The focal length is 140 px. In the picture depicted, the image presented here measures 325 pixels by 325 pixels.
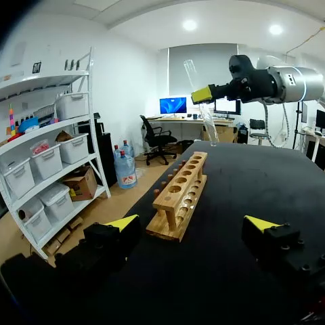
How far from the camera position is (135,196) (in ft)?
5.46

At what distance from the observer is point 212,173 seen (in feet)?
1.49

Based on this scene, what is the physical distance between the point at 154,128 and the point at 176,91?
0.97 m

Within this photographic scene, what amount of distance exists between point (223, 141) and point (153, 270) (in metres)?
1.88

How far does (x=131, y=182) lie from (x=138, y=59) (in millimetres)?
2336

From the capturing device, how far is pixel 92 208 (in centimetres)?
147.5

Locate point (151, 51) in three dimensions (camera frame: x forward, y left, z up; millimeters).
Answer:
(2485, 376, 2447)

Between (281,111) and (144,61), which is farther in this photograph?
(144,61)

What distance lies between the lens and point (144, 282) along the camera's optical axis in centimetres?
15.4

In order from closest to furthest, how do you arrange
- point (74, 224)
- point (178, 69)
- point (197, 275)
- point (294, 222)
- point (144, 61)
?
1. point (197, 275)
2. point (294, 222)
3. point (74, 224)
4. point (144, 61)
5. point (178, 69)

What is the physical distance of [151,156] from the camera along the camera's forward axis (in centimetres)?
273.9

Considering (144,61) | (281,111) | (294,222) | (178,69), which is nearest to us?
(294,222)

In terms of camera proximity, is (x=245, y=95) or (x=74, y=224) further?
(x=74, y=224)

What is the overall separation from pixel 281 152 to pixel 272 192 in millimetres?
461

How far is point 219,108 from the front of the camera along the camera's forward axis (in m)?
2.46

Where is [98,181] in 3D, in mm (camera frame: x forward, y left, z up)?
(1743, 865, -244)

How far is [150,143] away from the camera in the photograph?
2308 millimetres

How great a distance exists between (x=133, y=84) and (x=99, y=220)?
234.4 cm

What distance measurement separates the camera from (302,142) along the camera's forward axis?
1648mm

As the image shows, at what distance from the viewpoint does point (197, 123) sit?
2324 millimetres

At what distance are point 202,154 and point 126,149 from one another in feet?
6.61

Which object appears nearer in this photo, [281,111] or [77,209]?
[77,209]

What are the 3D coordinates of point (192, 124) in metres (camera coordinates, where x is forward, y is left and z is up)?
(2.763, -0.590, 0.776)
